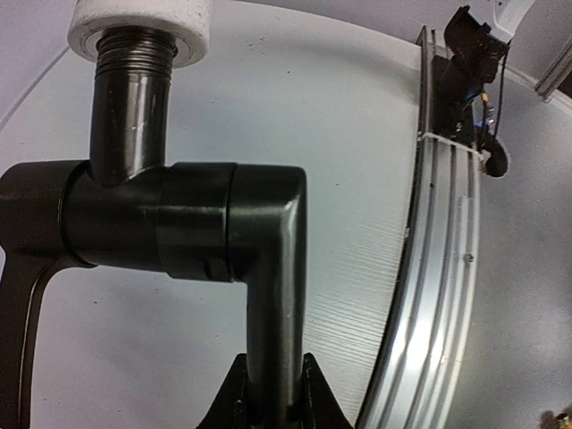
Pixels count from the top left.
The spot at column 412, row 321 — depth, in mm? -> 289
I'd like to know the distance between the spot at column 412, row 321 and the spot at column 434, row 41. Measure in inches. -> 20.7
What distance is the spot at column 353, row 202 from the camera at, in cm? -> 35.5
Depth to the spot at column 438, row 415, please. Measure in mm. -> 243
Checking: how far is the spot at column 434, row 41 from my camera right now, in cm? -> 49.1
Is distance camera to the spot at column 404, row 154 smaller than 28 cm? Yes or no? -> no
